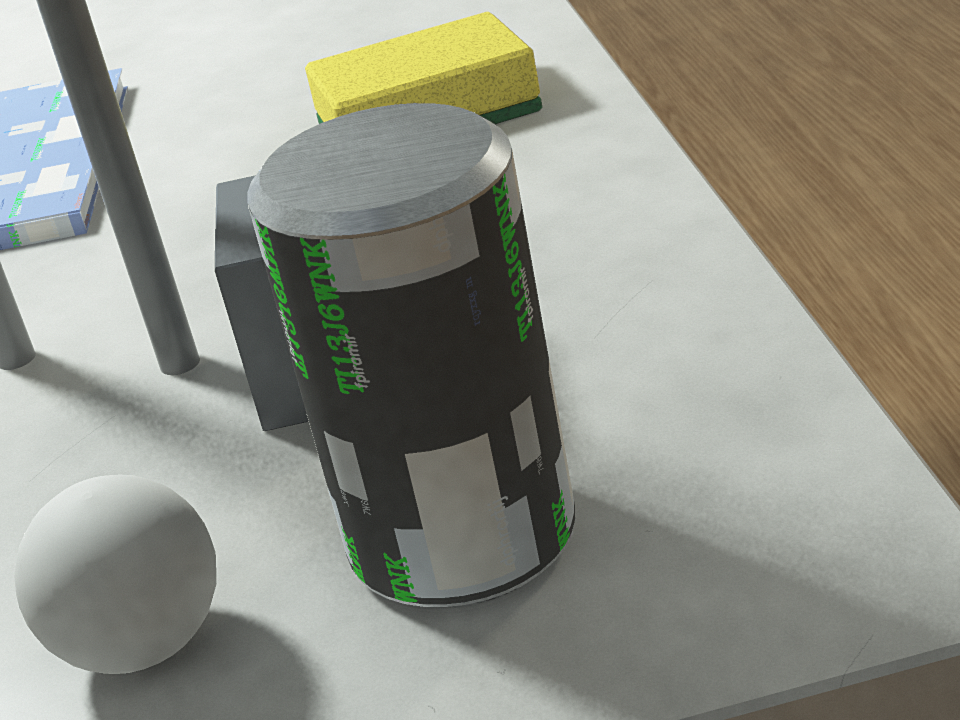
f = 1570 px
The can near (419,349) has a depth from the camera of 15 inches.
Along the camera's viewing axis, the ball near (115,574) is 15 inches out.
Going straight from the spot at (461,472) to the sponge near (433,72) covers 12 inches.
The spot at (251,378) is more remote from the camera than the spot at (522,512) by 4 inches.
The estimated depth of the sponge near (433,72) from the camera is 26 inches.
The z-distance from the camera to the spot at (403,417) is 15 inches.
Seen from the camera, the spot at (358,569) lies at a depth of 17 inches.
